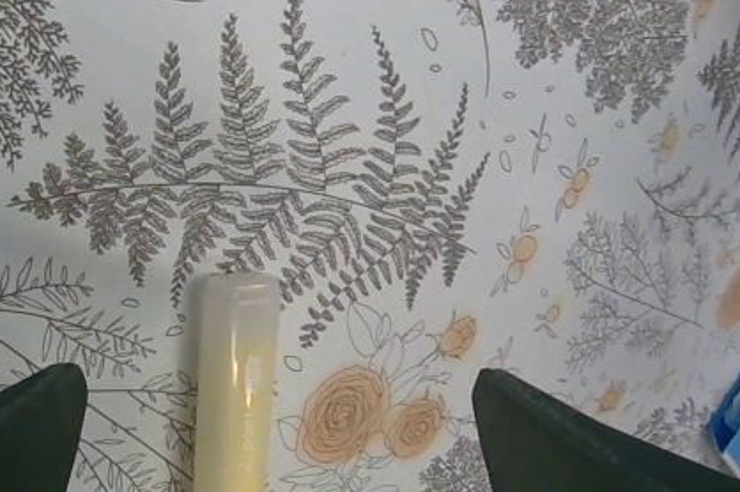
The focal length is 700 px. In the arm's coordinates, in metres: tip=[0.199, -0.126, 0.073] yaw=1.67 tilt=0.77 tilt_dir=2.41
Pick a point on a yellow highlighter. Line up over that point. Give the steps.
Yellow highlighter: pixel (239, 310)
Where the gripper would land: (160, 302)
Offset right in the image ≈ 0.017 m
Offset up in the image ≈ -0.002 m
Image right, in the arm's axes = (cos(yaw), sin(yaw)) = (cos(1.67), sin(1.67)) = (-0.099, 0.995)
Image up, in the arm's axes = (-sin(yaw), cos(yaw)) = (-0.995, -0.099)
Move = offset right × image right + offset up × image up = 0.017 × (-0.099, 0.995) + (-0.002) × (-0.995, -0.099) = (0.000, 0.017) m
Target = tip + move = (0.199, -0.126) + (0.000, 0.017) = (0.199, -0.109) m
Distance to move = √(0.000² + 0.017²) = 0.017 m
Lined up already (within 0.02 m)? 0.017 < 0.02, so yes
